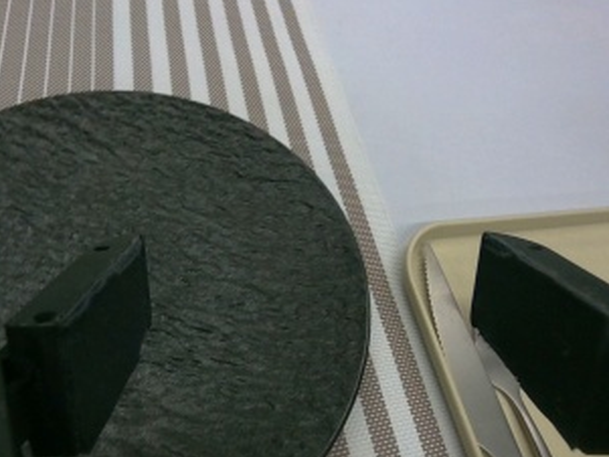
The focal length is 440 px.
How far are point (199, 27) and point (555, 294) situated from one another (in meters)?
0.301

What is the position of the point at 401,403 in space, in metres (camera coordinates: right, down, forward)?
(0.044, 0.080, 0.204)

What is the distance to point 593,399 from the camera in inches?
2.64

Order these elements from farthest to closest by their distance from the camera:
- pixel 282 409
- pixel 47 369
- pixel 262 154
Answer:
pixel 262 154
pixel 282 409
pixel 47 369

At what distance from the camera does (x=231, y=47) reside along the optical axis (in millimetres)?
303

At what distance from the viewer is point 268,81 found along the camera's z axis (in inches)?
11.62

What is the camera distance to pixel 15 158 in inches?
7.63

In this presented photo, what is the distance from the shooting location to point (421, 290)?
0.236m

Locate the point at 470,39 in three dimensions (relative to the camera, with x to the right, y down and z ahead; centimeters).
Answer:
(14.7, -16.9, 39.8)

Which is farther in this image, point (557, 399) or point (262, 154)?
point (262, 154)

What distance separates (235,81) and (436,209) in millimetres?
152

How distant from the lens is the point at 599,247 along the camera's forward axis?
29.4 centimetres

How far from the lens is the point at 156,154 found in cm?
22.1

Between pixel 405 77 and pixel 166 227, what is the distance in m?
0.228

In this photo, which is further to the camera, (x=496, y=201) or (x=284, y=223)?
(x=496, y=201)

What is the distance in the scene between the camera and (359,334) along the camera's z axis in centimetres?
19.0

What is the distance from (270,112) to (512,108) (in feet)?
0.670

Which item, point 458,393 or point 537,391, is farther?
point 458,393

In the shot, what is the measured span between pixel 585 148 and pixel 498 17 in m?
0.168

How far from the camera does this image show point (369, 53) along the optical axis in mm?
345

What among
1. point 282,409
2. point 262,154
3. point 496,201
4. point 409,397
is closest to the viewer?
point 282,409

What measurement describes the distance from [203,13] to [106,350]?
303mm

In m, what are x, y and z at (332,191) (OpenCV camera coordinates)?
(0.016, -0.022, 0.260)
